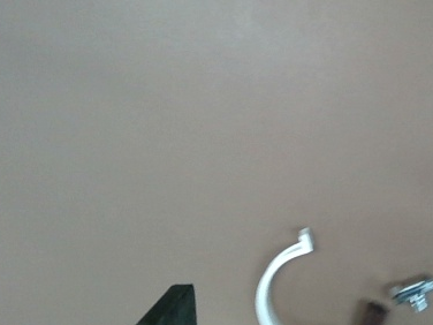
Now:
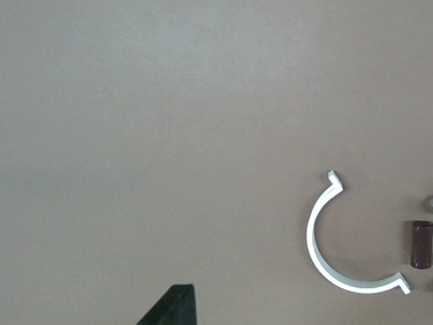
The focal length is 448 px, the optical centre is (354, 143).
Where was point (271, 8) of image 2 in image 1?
[297, 52]
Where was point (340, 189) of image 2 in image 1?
[309, 249]
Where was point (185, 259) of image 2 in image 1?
[133, 268]
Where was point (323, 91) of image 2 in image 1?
[322, 149]
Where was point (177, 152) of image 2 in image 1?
[159, 162]
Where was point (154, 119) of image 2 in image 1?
[147, 122]
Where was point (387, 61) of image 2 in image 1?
[394, 140]
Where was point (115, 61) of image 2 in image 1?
[126, 53]
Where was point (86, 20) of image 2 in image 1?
[110, 4]
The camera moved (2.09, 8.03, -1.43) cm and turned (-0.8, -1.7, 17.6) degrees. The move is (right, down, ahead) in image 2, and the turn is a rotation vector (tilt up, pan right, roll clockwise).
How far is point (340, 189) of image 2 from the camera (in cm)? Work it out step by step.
Match in image 1: (309, 249)
Lens distortion: small
With the camera's turn undone = (309, 249) rotated by (0.8, 1.7, -17.6) degrees = (355, 249)
Shift in y = 249 - 189 = 60 px
Pixels from centre = 249 - 143 = 106 px
Depth = (focal length * move down - pixels from centre * move ahead) / shift = (448 * 8.03 - 106 * (-1.43)) / 60 = (3597.44 - (-151.58)) / 60 = 3749.02 / 60 = 62.5 cm
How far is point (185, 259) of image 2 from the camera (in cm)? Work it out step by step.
Match in image 1: (133, 268)
Lens distortion: small
With the camera's turn undone = (133, 268) rotated by (0.8, 1.7, -17.6) degrees = (196, 318)
Shift in y = 318 - 259 = 59 px
Pixels from centre = 318 - 143 = 175 px
Depth = (focal length * move down - pixels from centre * move ahead) / shift = (448 * 8.03 - 175 * (-1.43)) / 59 = (3597.44 - (-250.25)) / 59 = 3847.69 / 59 = 65.2 cm
